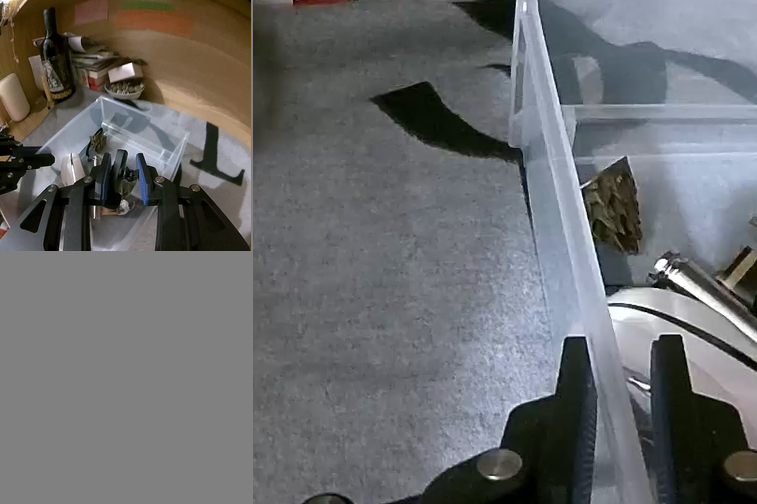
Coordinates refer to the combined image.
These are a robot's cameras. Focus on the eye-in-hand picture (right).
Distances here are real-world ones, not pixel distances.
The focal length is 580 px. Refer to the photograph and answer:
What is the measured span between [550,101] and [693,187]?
104mm

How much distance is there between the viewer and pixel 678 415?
8.7cm

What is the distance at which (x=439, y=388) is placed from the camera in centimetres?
17.9

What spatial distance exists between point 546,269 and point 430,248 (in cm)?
4.6

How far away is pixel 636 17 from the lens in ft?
0.620

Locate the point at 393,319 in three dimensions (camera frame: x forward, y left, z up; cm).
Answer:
(19.2, 3.9, -2.3)

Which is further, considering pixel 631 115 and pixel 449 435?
pixel 631 115

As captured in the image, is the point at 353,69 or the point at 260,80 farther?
the point at 353,69

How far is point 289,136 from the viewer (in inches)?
9.15

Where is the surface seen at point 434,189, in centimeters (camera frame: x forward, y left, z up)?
(22.3, 2.8, 2.4)

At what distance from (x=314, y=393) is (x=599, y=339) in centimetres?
10.8

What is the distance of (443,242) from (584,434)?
128 mm

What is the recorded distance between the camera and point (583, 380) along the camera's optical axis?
10.3 centimetres

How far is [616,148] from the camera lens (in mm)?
235

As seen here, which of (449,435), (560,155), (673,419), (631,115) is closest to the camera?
(673,419)

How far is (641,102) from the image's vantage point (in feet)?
0.728

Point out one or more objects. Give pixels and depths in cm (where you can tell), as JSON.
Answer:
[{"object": "small patterned pouch", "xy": [615, 203], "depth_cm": 19.4}, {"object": "silver pen", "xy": [751, 320], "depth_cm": 17.3}, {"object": "clear divider", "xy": [692, 116]}, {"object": "grey mat", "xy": [329, 289], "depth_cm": 19.8}]

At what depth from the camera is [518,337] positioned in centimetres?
18.9
